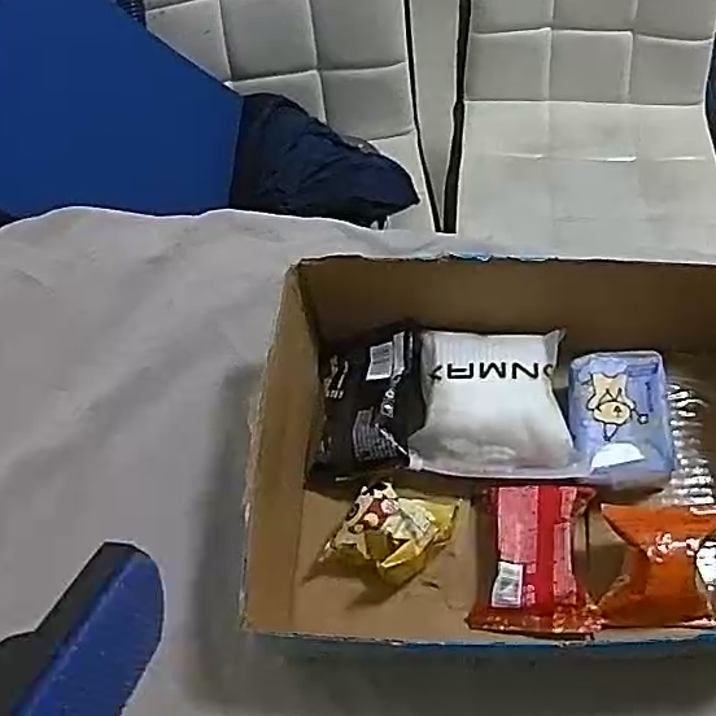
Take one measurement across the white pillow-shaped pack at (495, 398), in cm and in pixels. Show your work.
True span ≈ 10.2 cm
Opposite edges: (495, 477), (496, 335)
Span in the image = sqrt((496 - 495)^2 + (477 - 335)^2) = 142 px
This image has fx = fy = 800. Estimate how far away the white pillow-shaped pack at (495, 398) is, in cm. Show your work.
Distance = focal length * true span / span in the image = 800 * 10.2 / 142 = 57.5 cm
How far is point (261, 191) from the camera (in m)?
1.041
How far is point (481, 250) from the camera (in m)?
0.685
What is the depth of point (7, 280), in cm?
62.6
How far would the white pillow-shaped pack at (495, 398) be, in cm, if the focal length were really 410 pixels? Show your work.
Distance = focal length * true span / span in the image = 410 * 10.2 / 142 = 29.5 cm
